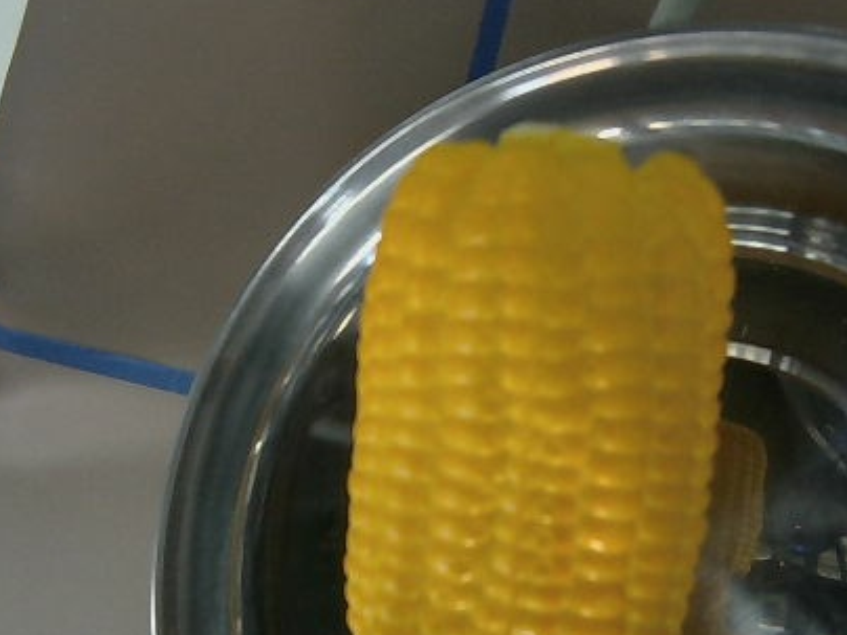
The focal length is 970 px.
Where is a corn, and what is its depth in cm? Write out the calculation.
Location: (544, 325)
Edges: (350, 502), (703, 532)
Size in the image = sqrt((703 - 350)^2 + (532 - 502)^2) = 354 px
Physical size ≈ 5.2 cm
Depth = focal length * physical size / size in the image = 970 * 5.2 / 354 = 14.2 cm
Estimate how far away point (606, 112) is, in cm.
23.0
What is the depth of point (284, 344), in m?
0.25
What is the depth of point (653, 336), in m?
0.13
